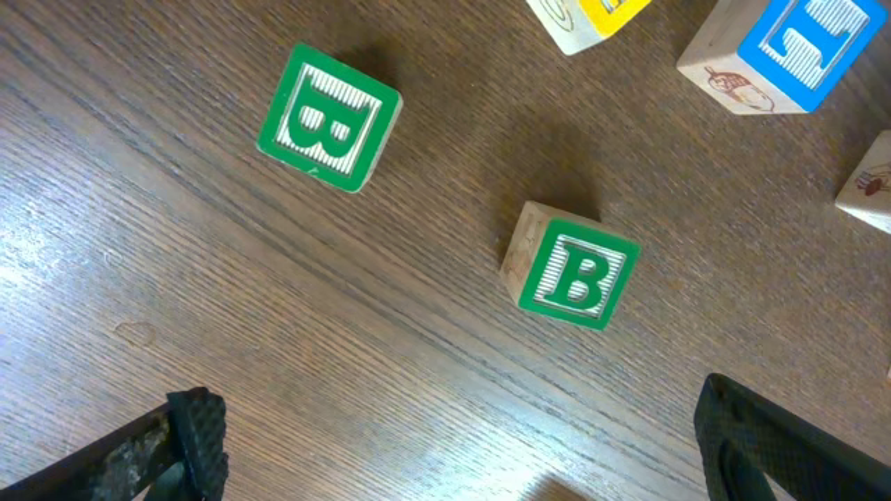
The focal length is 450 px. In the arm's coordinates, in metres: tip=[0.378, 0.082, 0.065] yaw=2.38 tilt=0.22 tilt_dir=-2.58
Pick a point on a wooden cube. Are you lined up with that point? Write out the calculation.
Wooden cube: pixel (865, 196)
Going straight down, the gripper lands at: (432, 294)
Error right in the image ≈ 0.151 m
Error up in the image ≈ 0.037 m
Image right, in the arm's axes = (cos(yaw), sin(yaw)) = (cos(2.38), sin(2.38)) = (-0.724, 0.690)
Image up, in the arm's axes = (-sin(yaw), cos(yaw)) = (-0.690, -0.724)
Move = error right × image right + error up × image up = 0.151 × (-0.724, 0.690) + 0.037 × (-0.690, -0.724) = (-0.135, 0.077) m
New position = tip + move = (0.378, 0.082) + (-0.135, 0.077) = (0.243, 0.159) m
Distance to move = √((-0.135)² + 0.077²) = 0.155 m
Lined up (within 0.02 m)? 0.155 ≥ 0.02, so no
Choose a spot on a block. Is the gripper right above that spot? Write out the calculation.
Block: pixel (336, 109)
Going straight down, the gripper lands at: (432, 294)
Error right in the image ≈ -0.027 m
Error up in the image ≈ 0.063 m
Image right, in the arm's axes = (cos(yaw), sin(yaw)) = (cos(2.38), sin(2.38)) = (-0.724, 0.690)
Image up, in the arm's axes = (-sin(yaw), cos(yaw)) = (-0.690, -0.724)
Move = error right × image right + error up × image up = -0.027 × (-0.724, 0.690) + 0.063 × (-0.690, -0.724) = (-0.024, -0.064) m
New position = tip + move = (0.378, 0.082) + (-0.024, -0.064) = (0.354, 0.018) m
Distance to move = √((-0.024)² + (-0.064)²) = 0.068 m
Lined up (within 0.02 m)? 0.068 ≥ 0.02, so no
